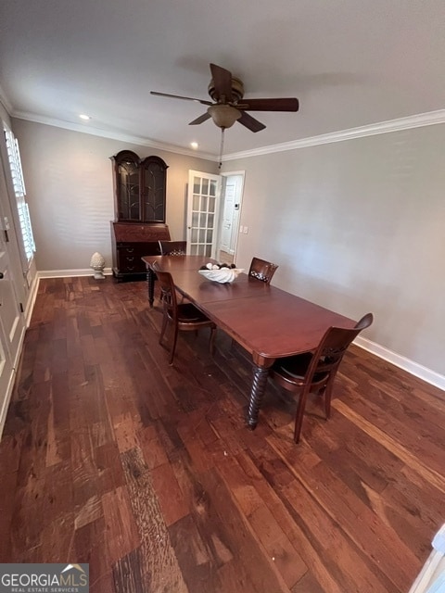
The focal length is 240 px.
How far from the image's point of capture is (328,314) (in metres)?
1.88

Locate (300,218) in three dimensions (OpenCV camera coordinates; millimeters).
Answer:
(1198, -1198, 3611)

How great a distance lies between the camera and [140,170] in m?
4.11

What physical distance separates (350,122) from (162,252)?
2.76 meters

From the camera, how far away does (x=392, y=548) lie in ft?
3.73

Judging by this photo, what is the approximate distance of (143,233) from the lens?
429 cm

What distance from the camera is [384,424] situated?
1834 millimetres

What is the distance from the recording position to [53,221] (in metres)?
3.93

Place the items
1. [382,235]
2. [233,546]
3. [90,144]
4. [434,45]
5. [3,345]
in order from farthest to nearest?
1. [90,144]
2. [382,235]
3. [3,345]
4. [434,45]
5. [233,546]

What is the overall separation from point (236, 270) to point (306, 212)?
1.81 meters

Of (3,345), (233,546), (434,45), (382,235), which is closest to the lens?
(233,546)

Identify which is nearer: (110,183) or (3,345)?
(3,345)

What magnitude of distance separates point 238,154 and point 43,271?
417cm

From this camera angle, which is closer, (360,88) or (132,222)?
(360,88)

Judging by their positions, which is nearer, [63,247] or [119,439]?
[119,439]

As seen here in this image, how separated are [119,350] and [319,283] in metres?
2.78

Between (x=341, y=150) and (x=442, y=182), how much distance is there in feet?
3.98

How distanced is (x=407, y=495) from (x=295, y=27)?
278cm

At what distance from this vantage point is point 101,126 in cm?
369

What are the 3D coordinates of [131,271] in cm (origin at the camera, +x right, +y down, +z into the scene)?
(-166, -46, 429)

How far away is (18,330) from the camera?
2.24 metres

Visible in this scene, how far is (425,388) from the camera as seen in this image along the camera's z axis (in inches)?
90.9

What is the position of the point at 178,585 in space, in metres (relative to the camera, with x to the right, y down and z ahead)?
(-0.18, 1.18, 0.96)
